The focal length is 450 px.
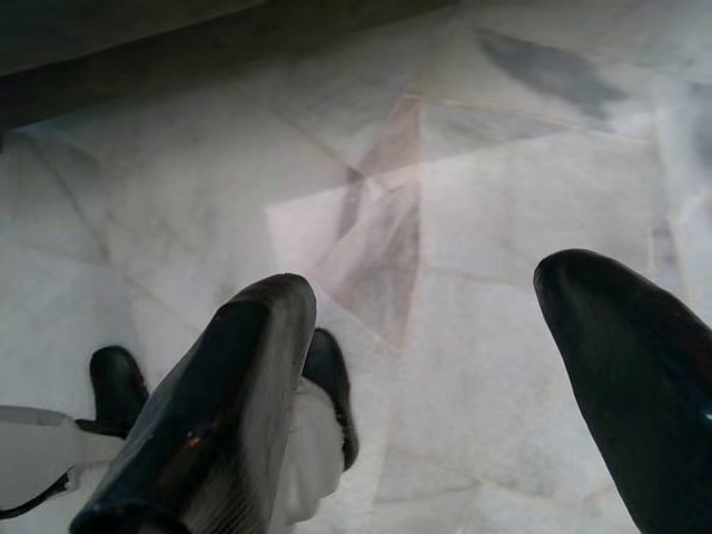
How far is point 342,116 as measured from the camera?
2.105ft

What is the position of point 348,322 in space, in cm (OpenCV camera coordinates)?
(-1.1, 8.5, 62.6)

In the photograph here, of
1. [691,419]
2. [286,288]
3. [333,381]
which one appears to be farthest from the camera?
[333,381]

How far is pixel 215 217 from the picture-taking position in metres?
0.640

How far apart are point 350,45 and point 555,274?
2.111 ft

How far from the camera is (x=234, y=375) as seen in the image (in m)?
0.060

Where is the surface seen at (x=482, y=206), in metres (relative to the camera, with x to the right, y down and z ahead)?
(0.175, -0.076, 0.627)

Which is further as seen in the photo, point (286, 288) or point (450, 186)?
point (450, 186)

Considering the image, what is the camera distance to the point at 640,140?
625 mm

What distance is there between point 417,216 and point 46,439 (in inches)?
18.81

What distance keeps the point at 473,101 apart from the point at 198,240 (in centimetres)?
43.6

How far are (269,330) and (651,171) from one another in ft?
2.321

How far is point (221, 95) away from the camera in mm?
671

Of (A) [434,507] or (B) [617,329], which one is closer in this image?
(B) [617,329]

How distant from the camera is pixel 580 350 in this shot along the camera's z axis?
0.084m

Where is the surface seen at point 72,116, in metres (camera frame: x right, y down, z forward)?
(-0.429, -0.218, 0.677)

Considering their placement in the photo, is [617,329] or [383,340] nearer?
[617,329]

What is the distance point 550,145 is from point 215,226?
1.591ft

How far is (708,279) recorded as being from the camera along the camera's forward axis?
0.612 m

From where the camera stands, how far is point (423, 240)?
62.7 cm

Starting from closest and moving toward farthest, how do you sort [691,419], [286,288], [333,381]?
[691,419]
[286,288]
[333,381]

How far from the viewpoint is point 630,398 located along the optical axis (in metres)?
0.070

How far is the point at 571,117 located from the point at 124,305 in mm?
685
